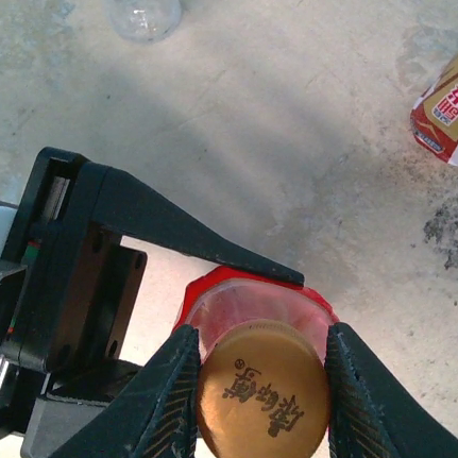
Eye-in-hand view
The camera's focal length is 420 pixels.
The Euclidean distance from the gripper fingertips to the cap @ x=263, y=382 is 11mm.
